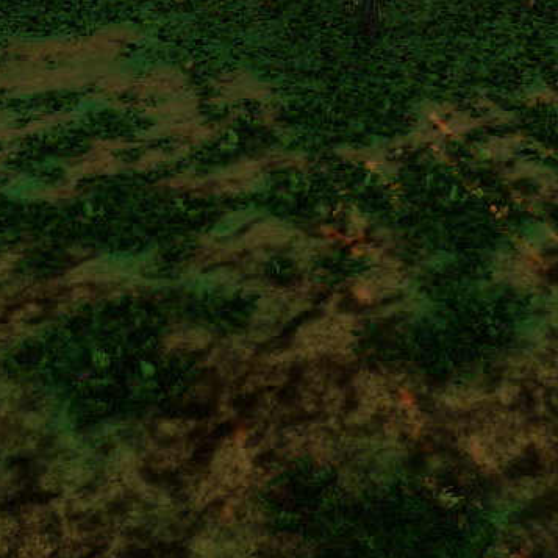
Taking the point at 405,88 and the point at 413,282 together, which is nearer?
the point at 413,282

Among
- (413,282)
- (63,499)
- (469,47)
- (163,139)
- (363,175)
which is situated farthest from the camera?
(469,47)

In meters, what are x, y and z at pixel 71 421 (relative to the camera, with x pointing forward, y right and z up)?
(6.27, -2.49, -1.70)

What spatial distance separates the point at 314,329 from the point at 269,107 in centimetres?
923

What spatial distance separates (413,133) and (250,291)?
7.26 meters

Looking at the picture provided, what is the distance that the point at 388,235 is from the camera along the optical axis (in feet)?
29.4

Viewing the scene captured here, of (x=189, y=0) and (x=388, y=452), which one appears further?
(x=189, y=0)

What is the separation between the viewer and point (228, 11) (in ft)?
60.1

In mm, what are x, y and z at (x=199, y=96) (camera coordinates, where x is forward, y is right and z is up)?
(15239, -2396, 5603)

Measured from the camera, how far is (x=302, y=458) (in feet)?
18.3

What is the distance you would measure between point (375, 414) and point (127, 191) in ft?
25.4

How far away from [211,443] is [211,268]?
3.50 metres

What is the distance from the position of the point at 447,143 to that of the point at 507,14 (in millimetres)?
9474

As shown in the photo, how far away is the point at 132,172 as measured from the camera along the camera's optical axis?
1187 cm

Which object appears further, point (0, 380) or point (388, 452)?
point (0, 380)

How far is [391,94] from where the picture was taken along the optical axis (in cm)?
1434

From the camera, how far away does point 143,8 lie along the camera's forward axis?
18.2 m

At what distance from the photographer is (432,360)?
6.55 metres

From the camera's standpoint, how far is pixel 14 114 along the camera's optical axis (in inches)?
579

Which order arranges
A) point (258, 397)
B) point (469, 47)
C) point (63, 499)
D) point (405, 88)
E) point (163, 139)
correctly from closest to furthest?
point (63, 499), point (258, 397), point (163, 139), point (405, 88), point (469, 47)

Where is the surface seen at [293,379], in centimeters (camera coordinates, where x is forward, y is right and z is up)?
(656, 20, -129)

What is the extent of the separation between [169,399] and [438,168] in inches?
301

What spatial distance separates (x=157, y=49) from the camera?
16.9 meters
